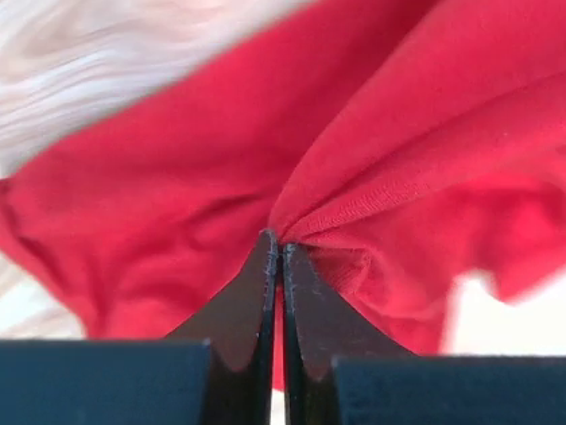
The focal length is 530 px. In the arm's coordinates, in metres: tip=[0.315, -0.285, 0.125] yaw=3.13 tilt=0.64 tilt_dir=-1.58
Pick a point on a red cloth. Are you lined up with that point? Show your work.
Red cloth: pixel (488, 105)
Spot straight below the gripper: (283, 169)
Gap right in the picture ≈ 0.086 m
Gap up in the picture ≈ 0.033 m
Picture right, in the arm's axes = (cos(yaw), sin(yaw)) = (cos(3.13), sin(3.13)) = (-1.000, 0.012)
Picture up, in the arm's axes = (-sin(yaw), cos(yaw)) = (-0.012, -1.000)
Move = gap right × picture right + gap up × picture up = 0.086 × (-1.000, 0.012) + 0.033 × (-0.012, -1.000) = (-0.086, -0.032) m
New position = tip + move = (0.315, -0.285) + (-0.086, -0.032) = (0.229, -0.317) m
Length of the move = √((-0.086)² + (-0.032)²) = 0.092 m
Lined up (within 0.02 m)? 0.092 ≥ 0.02, so no
